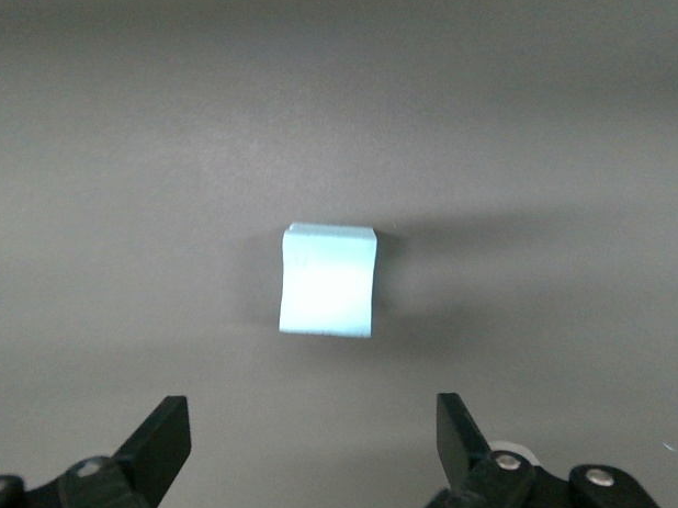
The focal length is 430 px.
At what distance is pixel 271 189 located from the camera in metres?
0.306

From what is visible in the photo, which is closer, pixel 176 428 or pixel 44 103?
pixel 176 428

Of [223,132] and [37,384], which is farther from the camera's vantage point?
[37,384]

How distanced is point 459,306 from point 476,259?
0.038m

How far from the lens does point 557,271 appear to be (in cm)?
31.2

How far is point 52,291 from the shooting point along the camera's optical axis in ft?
1.054

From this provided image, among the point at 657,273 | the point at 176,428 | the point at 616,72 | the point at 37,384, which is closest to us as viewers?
the point at 176,428

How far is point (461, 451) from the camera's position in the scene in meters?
0.117

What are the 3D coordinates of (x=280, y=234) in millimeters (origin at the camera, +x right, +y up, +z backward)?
(-43, 14, -311)

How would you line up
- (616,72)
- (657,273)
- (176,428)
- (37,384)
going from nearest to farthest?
(176,428)
(616,72)
(657,273)
(37,384)

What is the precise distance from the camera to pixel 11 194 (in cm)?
31.0

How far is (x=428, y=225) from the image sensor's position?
30.8cm

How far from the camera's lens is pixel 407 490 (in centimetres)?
34.5

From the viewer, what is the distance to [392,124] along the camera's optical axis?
29.7cm

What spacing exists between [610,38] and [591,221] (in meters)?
0.122

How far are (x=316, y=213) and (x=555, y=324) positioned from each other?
0.652 ft

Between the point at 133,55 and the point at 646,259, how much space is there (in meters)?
0.394

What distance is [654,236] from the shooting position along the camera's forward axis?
306mm

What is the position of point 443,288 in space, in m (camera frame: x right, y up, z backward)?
(0.078, -0.025, -0.316)

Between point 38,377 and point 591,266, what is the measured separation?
0.435m

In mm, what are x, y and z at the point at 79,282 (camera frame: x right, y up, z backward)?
(-196, -22, -320)

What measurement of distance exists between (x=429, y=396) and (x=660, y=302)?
188 millimetres

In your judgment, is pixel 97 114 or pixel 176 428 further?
pixel 97 114
